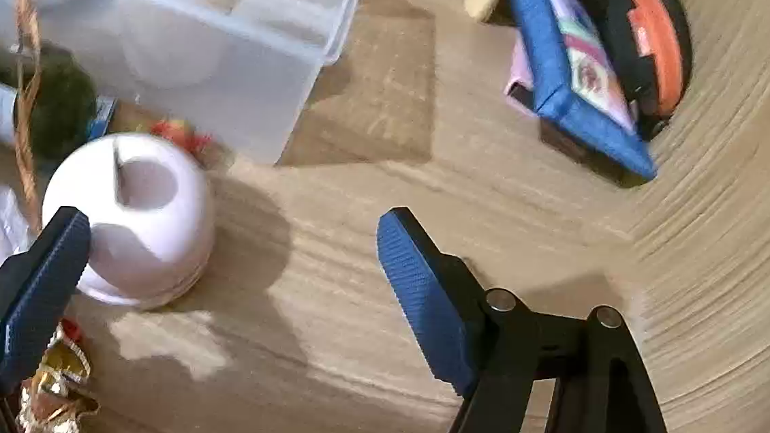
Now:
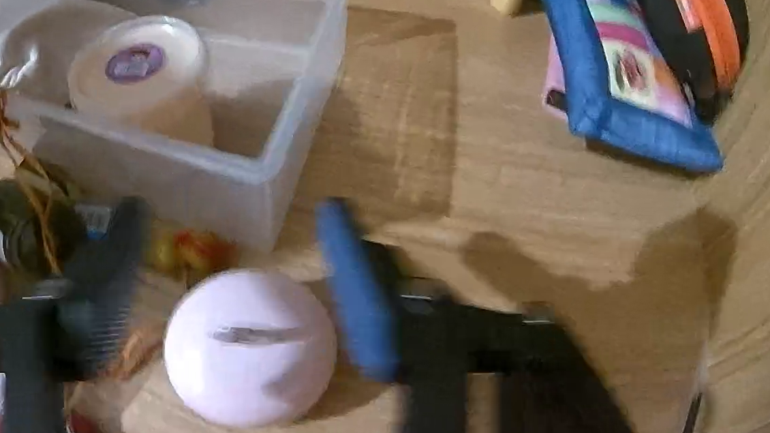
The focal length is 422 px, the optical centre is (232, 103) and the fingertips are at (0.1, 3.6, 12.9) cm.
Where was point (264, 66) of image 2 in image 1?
[266, 8]
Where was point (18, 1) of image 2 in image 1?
out of view
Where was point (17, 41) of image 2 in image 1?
out of view
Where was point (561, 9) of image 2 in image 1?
[533, 18]
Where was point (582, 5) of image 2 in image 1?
[553, 19]
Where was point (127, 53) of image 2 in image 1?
out of view
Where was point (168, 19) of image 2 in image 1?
out of view
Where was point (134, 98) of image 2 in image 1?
out of view
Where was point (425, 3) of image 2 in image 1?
out of view
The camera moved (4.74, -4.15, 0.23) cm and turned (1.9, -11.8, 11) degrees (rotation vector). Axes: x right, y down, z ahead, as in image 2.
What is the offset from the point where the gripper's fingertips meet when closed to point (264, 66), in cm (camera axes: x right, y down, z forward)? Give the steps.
In image 1: (266, 8)
Lens distortion: small
With the camera's turn undone = (266, 8) rotated by (-1.9, 11.8, -11) degrees = (337, 6)
Parallax in x = 337 − 264 = 73 px
Pixels from centre = 337 − 232 = 105 px
Depth = (focal length × move right − pixels from centre × move ahead) ÷ parallax = (422 × 4.74 − 105 × 0.23) ÷ 73 = (2000.28 − 24.15) ÷ 73 = 1976.13 ÷ 73 = 27.1 cm
Right of the camera = (x − centre x) × depth ÷ focal length = (264 − 232) × 27.1 ÷ 422 = 2.1 cm
Down from the camera = (y − centre y) × depth ÷ focal length = (66 − 103) × 27.1 ÷ 422 = -2.4 cm
Offset = (right, down, depth) − fingertips = (2.1, -2.4, 27.1) − (0.1, 3.6, 12.9) = (2.0, -6.0, 14.2) cm
Would closing now pinch that exact spot? no
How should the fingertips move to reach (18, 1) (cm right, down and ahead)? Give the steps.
In image 1: out of view, so can't triangulate
Depth by eye ≈ 26.4 cm
Right of the camera ≈ -15.1 cm
Down from the camera ≈ -7.2 cm
Offset = (right, down, depth) − fingertips = (-15.1, -7.2, 26.4) − (0.1, 3.6, 12.9) = (-15.2, -10.8, 13.5) cm
Would closing now pinch that exact spot? no
